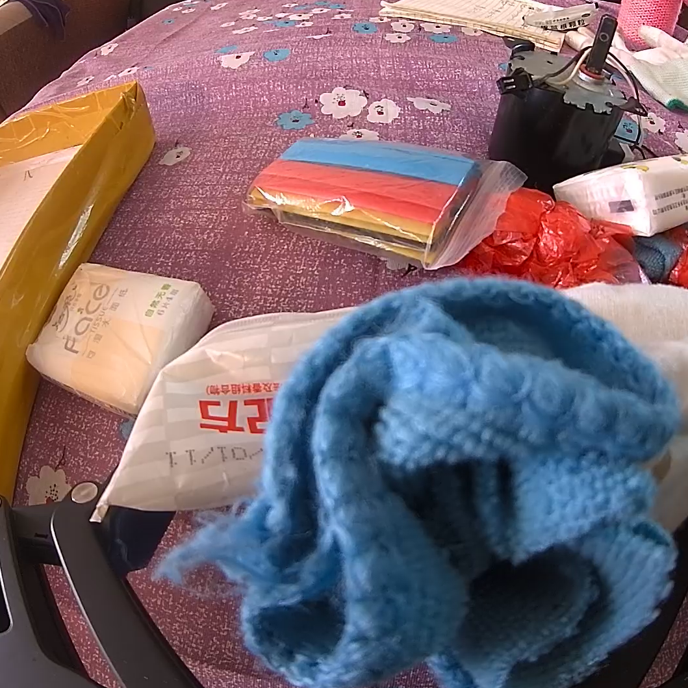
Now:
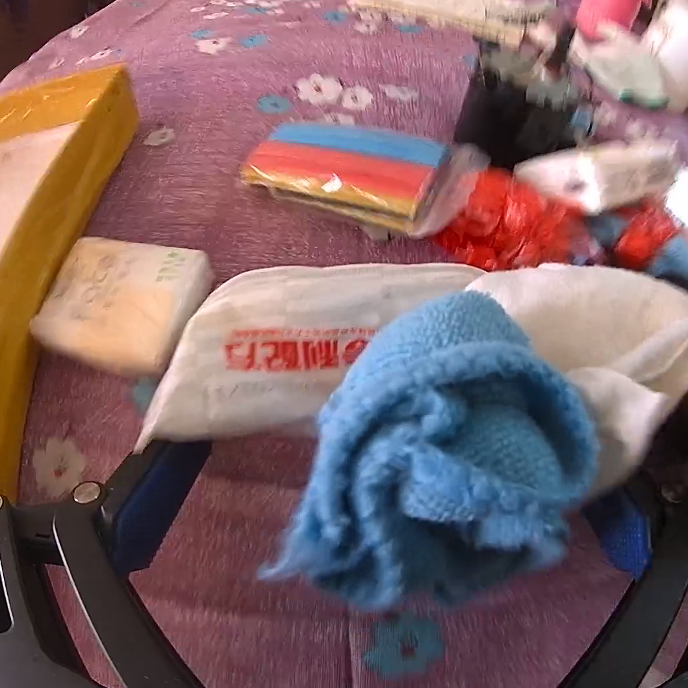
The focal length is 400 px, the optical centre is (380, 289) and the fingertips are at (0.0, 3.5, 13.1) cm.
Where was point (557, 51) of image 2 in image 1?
[595, 52]
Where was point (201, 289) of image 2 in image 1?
[196, 324]
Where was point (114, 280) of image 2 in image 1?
[106, 311]
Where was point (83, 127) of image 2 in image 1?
[89, 147]
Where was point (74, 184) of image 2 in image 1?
[77, 207]
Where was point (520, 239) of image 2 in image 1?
[557, 271]
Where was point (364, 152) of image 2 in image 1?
[378, 171]
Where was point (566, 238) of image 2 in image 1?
[611, 270]
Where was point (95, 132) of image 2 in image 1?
[103, 152]
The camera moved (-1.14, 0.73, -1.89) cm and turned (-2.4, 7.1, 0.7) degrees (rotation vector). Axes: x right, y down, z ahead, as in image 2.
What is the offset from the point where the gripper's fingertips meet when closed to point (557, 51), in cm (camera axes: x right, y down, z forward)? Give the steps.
In image 1: (595, 52)
Lens distortion: too large to triangulate
Depth by eye ≈ 15.9 cm
Right of the camera ≈ 8.8 cm
Down from the camera ≈ -11.8 cm
Offset = (right, down, depth) − fingertips = (8.8, -11.8, 15.9) − (0.0, 3.5, 13.1) = (8.8, -15.3, 2.8) cm
Between the fingers? no
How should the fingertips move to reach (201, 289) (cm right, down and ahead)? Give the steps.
In image 1: (196, 324)
Lens distortion: noticeable, but triangulation still works here
Without the rotation = (196, 324) rotated by (2.4, -7.1, -0.7) degrees = (133, 312)
Shift in x = 133 − 201 = -68 px
Pixels from centre = 133 − 380 = -247 px
Depth = (focal length × move right − pixels from centre × move ahead) / shift = (400 × (-1.14) − (-247) × (-1.89)) / (-68) = (-456 − 466.83) / (-68) = -922.83 / (-68) = 13.6 cm
Right of the camera ≈ -6.5 cm
Down from the camera ≈ 0.0 cm
Offset = (right, down, depth) − fingertips = (-6.5, 0.0, 13.6) − (0.0, 3.5, 13.1) = (-6.5, -3.5, 0.5) cm
Between the fingers? no
